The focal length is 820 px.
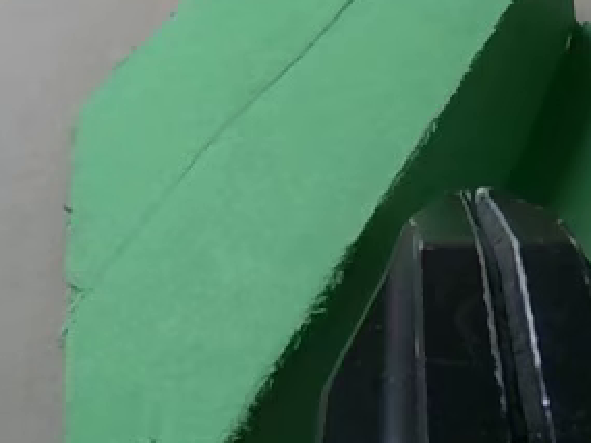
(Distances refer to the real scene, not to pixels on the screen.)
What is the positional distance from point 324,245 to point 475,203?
0.025 meters

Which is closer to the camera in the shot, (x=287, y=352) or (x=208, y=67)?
(x=287, y=352)

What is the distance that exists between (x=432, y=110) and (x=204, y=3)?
0.219 feet

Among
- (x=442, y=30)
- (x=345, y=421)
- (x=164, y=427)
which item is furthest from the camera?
(x=442, y=30)

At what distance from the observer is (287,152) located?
12.1cm

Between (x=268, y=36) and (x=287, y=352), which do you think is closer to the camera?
(x=287, y=352)

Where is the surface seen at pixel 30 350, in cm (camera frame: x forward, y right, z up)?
(13.0, -3.9, -1.9)

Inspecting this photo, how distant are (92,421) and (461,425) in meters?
0.057

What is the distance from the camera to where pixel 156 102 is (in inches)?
5.74

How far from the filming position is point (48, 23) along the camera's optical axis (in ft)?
0.540

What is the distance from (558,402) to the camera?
59 mm

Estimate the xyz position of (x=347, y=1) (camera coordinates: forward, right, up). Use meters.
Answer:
(0.141, 0.009, 0.039)

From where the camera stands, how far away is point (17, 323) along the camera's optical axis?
0.132 m

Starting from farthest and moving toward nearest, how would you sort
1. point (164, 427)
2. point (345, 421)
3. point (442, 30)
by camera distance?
point (442, 30) > point (164, 427) > point (345, 421)

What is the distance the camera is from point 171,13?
16.6cm

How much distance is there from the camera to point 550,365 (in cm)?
6.1

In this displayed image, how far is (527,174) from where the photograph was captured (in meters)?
0.149

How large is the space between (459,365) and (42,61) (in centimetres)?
12.1

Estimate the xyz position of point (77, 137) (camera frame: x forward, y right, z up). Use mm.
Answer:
(150, -38, 15)

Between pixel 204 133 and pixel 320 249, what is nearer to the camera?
pixel 320 249

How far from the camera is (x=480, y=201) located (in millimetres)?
85
